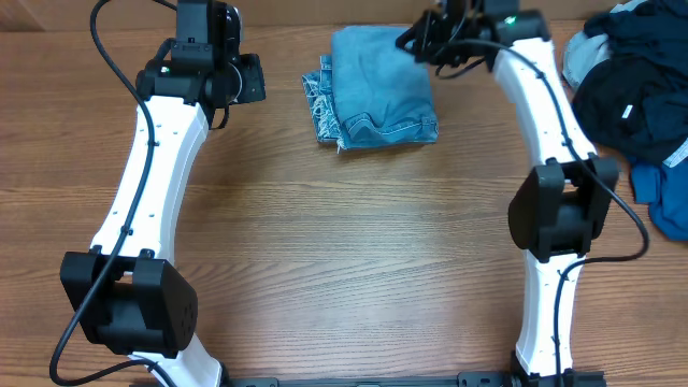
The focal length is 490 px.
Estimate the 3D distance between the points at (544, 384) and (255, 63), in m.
0.60
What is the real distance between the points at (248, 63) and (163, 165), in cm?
27.0
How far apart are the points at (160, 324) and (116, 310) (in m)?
0.05
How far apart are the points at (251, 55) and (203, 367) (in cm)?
42.5
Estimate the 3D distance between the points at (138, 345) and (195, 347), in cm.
12.9
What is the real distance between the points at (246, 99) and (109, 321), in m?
0.37
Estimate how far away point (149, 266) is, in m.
0.42
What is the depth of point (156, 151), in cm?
48.2
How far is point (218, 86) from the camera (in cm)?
55.8
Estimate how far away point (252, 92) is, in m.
0.70
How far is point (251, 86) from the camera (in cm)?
70.1
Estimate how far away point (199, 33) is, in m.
0.57
